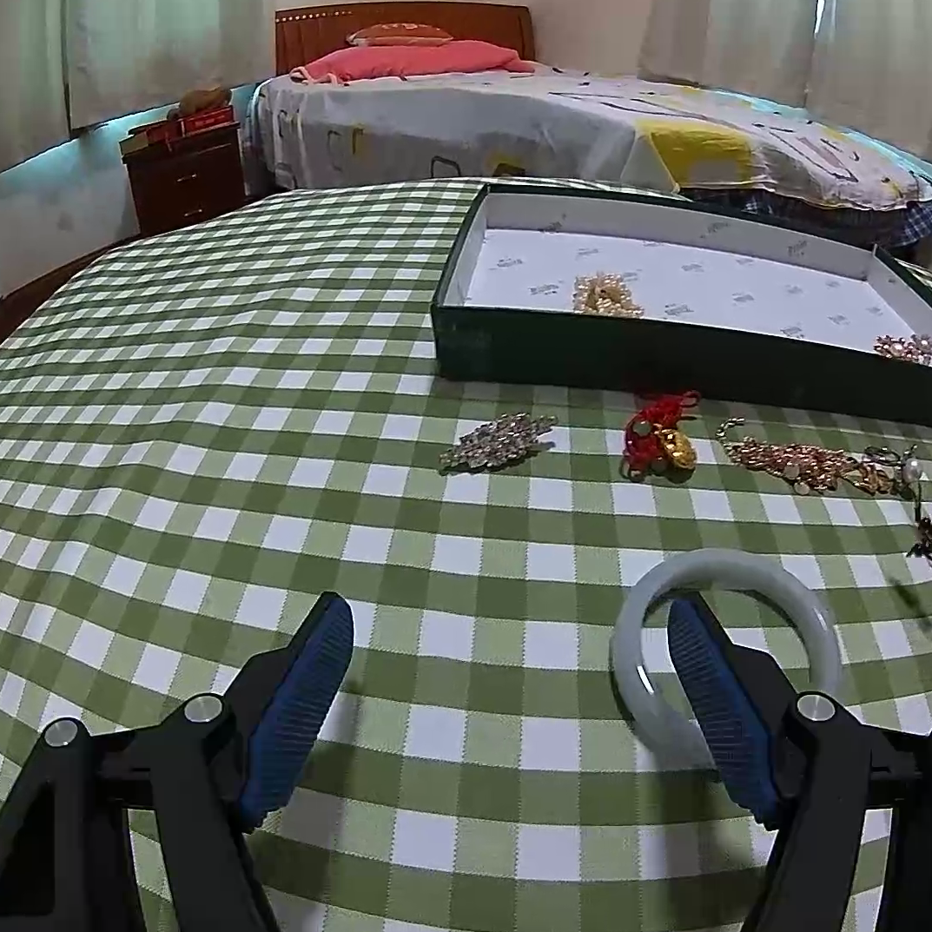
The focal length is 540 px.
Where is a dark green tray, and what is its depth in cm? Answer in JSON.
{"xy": [686, 353], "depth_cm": 21.0}
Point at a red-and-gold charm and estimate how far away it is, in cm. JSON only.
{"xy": [656, 448], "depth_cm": 19.0}
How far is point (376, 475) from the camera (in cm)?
18.7
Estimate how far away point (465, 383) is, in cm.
22.9
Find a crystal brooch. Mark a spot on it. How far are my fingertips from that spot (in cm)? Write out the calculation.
Where the fingertips would meet: at (511, 605), depth ≈ 13.1 cm
Crystal brooch: at (495, 444), depth ≈ 19.6 cm
Forward = object depth − fingertip depth = 19.6 − 13.1 = 6.5 cm
Right of the fingertips ≈ -0.6 cm
Down from the fingertips ≈ -4.3 cm
Straight-line distance = √(forward² + right² + down²) = √(6.5² + (-0.6)² + (-4.3)²) = 7.8 cm
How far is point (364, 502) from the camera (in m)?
0.177
